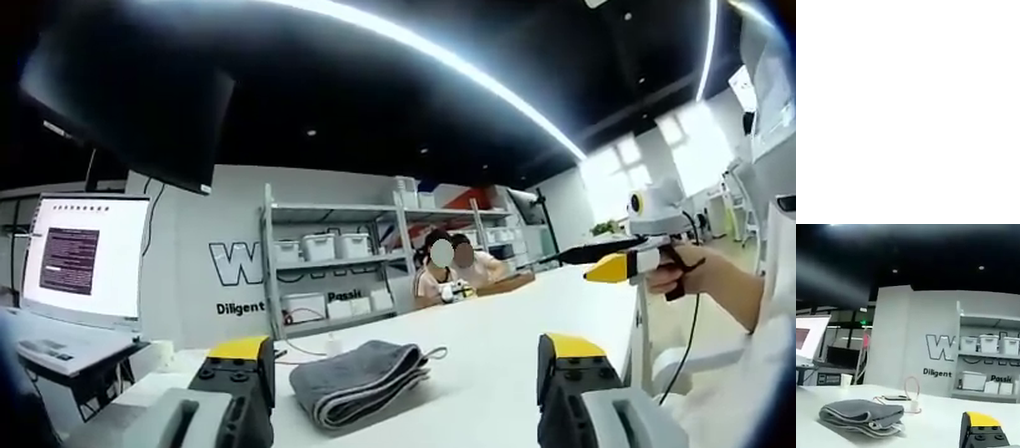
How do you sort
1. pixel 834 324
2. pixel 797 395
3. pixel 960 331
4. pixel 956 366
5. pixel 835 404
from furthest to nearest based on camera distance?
1. pixel 834 324
2. pixel 960 331
3. pixel 956 366
4. pixel 797 395
5. pixel 835 404

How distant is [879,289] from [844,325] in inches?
63.74

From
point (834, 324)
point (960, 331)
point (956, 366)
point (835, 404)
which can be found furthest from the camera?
point (834, 324)

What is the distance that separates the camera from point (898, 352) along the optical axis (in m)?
2.859

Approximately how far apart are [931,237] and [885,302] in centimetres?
164.0

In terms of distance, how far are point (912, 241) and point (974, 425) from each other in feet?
8.330

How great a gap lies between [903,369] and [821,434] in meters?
2.728

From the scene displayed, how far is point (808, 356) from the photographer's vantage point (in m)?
0.572

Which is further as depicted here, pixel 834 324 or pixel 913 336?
pixel 834 324

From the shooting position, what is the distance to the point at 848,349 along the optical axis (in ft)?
12.203

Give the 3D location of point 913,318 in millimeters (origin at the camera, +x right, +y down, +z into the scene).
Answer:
(118, -348, 3163)

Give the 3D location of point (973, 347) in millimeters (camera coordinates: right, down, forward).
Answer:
(1009, 164, 2273)

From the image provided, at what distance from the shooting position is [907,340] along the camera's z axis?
10.103 feet

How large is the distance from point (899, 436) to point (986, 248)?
2.646 meters

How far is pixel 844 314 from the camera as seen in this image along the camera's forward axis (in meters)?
4.323

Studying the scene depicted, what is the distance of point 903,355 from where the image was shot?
2894 mm

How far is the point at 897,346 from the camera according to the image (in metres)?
2.888

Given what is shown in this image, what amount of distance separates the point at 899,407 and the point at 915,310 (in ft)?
9.437

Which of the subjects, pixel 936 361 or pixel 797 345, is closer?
pixel 797 345

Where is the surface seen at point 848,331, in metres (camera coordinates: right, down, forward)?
(-1.645, -0.140, 4.134)

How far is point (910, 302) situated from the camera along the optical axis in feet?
10.543

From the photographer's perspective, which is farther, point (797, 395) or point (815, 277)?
point (815, 277)

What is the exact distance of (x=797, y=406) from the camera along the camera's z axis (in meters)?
0.371
